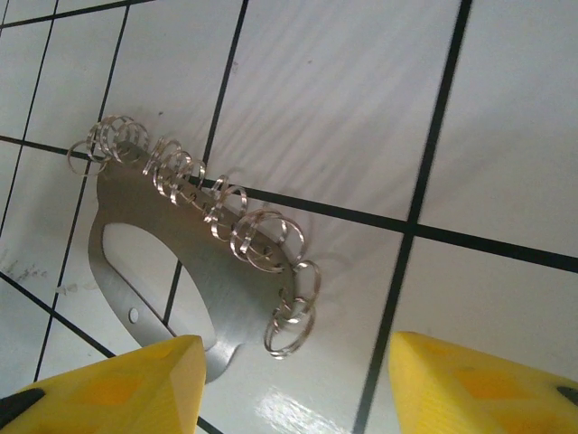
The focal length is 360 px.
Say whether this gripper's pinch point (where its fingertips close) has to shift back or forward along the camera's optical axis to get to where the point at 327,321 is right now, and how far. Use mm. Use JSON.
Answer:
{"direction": "forward", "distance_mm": 35}

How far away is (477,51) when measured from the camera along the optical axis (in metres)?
0.113

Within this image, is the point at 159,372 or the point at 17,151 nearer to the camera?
the point at 159,372

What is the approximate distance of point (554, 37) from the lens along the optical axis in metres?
0.103

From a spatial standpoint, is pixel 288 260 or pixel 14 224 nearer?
pixel 288 260

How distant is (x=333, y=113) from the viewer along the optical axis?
0.450 ft

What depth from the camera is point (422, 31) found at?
123mm

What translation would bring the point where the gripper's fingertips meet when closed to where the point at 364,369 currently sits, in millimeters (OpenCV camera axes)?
(23, 15, 26)

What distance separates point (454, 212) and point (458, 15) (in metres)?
0.066

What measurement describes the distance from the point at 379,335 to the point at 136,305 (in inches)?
4.96

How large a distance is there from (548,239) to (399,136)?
0.054m

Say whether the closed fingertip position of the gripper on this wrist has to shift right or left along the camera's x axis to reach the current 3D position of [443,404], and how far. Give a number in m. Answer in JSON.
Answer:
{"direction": "right", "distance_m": 0.025}

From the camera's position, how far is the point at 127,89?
0.211 m

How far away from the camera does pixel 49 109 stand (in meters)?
0.260

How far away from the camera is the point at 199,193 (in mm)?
168

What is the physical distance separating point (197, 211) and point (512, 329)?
0.130 m

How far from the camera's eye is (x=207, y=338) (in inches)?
6.12

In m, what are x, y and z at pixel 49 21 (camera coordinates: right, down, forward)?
(-0.188, -0.156, 0.277)

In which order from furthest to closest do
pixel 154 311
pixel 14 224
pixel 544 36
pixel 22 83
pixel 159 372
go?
1. pixel 22 83
2. pixel 14 224
3. pixel 154 311
4. pixel 544 36
5. pixel 159 372

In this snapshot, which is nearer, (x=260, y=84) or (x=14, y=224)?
(x=260, y=84)

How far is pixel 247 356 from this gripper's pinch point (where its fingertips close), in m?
0.058

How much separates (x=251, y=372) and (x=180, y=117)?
127 mm

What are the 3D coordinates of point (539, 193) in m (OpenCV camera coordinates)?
(0.071, -0.008, 0.100)

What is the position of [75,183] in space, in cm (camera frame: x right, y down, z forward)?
(-13.8, -2.4, 22.8)

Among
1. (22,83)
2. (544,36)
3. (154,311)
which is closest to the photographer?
(544,36)

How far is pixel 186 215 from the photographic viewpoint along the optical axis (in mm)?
170

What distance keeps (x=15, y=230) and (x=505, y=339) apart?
0.312 meters
